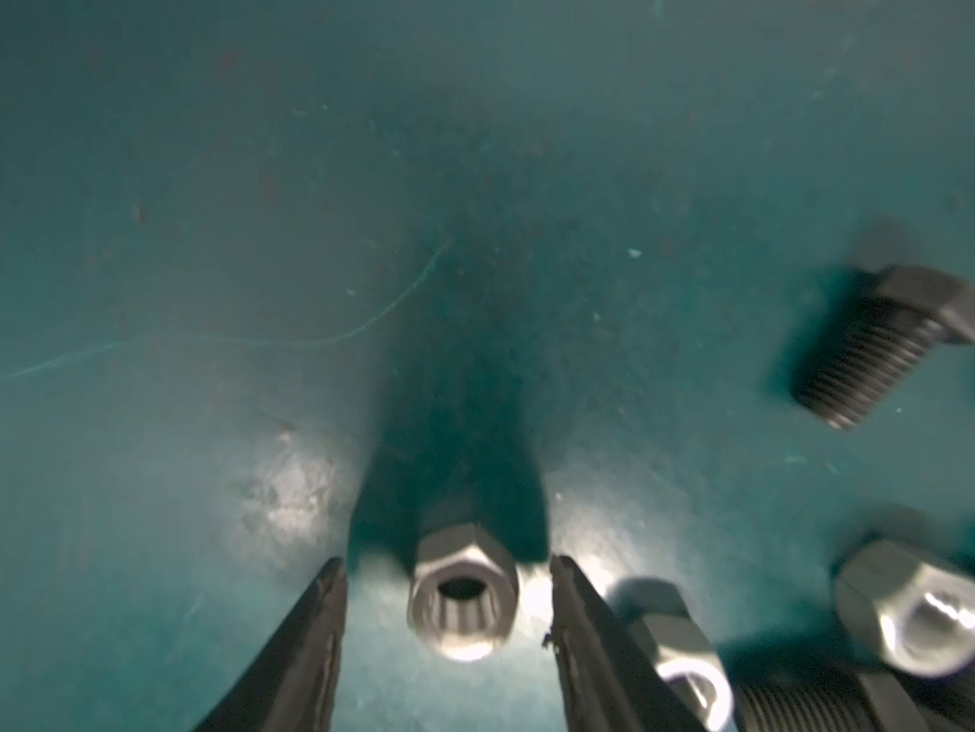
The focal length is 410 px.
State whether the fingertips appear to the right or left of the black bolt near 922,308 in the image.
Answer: left
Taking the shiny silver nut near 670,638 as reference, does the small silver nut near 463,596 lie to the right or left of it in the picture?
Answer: left
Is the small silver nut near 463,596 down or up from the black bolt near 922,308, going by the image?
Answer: down
